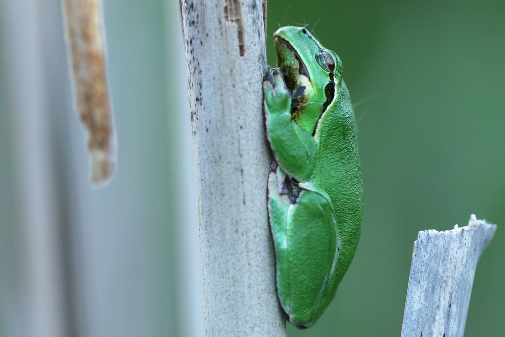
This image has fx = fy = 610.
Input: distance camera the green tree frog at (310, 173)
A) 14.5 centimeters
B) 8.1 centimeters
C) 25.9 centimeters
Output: B) 8.1 centimeters
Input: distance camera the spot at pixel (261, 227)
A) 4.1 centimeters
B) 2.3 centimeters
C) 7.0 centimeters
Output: C) 7.0 centimeters
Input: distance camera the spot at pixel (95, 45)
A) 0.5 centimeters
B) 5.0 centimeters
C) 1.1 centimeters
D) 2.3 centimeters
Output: B) 5.0 centimeters
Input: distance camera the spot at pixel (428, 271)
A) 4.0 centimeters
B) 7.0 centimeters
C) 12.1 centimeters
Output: B) 7.0 centimeters
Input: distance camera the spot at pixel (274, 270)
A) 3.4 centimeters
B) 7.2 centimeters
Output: B) 7.2 centimeters
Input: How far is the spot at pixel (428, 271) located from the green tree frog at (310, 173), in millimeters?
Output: 20 millimeters
